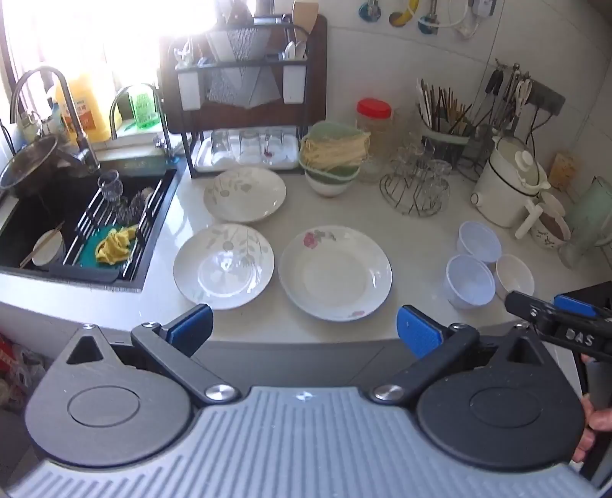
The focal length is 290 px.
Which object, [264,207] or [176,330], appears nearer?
[176,330]

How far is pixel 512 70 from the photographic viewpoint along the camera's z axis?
1.743 feet

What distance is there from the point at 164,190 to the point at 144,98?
1.045 feet

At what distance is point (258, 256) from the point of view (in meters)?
0.531

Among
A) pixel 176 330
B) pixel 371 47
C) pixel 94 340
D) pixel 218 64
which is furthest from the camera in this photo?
pixel 371 47

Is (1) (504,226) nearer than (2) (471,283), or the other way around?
(2) (471,283)

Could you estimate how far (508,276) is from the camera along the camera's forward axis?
0.548 meters

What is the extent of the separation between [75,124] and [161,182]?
13.71 inches

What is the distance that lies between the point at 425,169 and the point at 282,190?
1.109 feet

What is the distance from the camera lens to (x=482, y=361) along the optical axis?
0.258 feet

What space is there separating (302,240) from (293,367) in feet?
0.842

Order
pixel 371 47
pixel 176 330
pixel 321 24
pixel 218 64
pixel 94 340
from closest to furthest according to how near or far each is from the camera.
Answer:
pixel 94 340
pixel 176 330
pixel 218 64
pixel 321 24
pixel 371 47

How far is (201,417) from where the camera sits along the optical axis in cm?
5.0

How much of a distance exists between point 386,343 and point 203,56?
2.178 feet

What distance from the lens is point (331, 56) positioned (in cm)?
62.2

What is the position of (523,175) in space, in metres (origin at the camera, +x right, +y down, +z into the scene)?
(0.555, -0.168, 0.563)

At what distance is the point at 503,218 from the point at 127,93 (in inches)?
46.99

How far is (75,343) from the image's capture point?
0.068 m

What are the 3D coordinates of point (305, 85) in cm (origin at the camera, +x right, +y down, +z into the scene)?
(0.0, -32.6, 54.2)

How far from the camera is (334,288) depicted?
50.7cm

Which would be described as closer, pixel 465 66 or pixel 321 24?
pixel 321 24

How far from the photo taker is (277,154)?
728 mm

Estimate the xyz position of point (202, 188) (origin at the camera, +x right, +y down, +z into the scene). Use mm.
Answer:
(-253, -128, 665)
